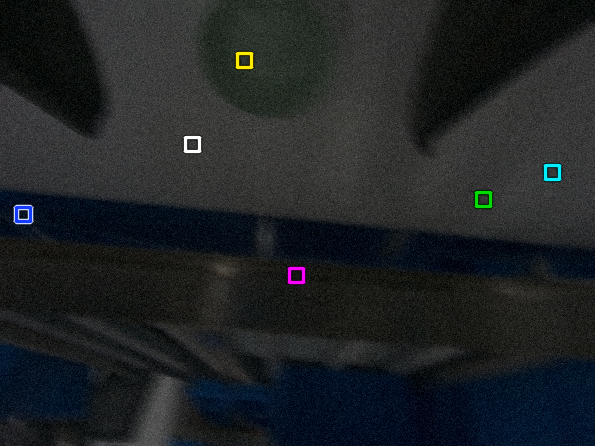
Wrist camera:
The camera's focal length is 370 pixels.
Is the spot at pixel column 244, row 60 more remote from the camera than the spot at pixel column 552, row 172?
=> No.
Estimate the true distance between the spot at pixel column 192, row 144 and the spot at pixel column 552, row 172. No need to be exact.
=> Approximately 450 millimetres.
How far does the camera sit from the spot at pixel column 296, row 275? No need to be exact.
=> Approximately 503 millimetres.
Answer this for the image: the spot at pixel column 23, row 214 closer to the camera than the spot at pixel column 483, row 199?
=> No.
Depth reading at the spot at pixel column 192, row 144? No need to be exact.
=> Approximately 466 millimetres.
